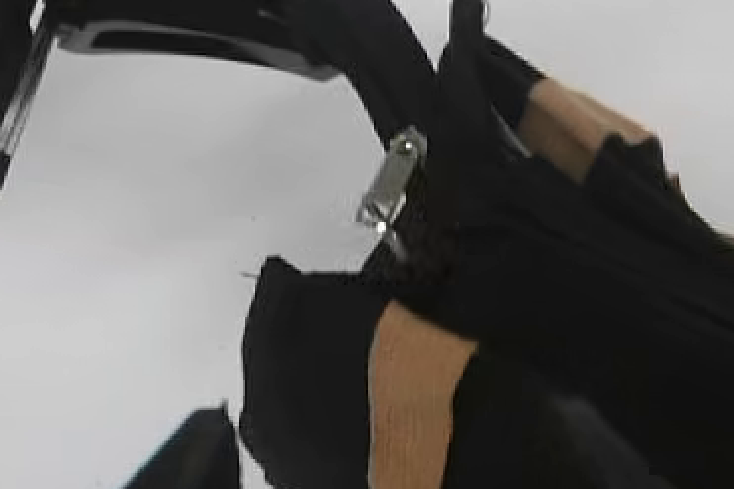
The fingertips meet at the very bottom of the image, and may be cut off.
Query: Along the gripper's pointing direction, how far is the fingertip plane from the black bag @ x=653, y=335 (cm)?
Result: Close to 12.0 cm.
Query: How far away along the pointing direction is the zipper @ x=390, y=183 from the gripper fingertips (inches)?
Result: The zipper @ x=390, y=183 is 6.1 in ahead.
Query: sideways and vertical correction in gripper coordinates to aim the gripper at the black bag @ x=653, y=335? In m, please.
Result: Move the gripper 0.070 m right and 0.043 m down.
